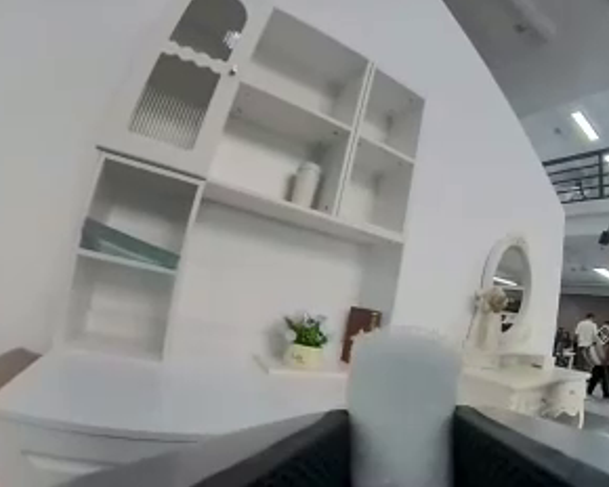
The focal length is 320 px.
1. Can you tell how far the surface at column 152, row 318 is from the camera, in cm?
The depth is 100.4 cm.
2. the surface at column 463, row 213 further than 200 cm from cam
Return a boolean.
False
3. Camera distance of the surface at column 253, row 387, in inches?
I'd say 31.4 in.
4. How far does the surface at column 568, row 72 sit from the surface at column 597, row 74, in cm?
Roughly 48.2 cm in a straight line.
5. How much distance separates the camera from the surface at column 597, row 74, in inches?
It's roughly 125.9 in from the lens.
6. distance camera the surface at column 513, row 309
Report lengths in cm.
Depth: 171.4 cm.
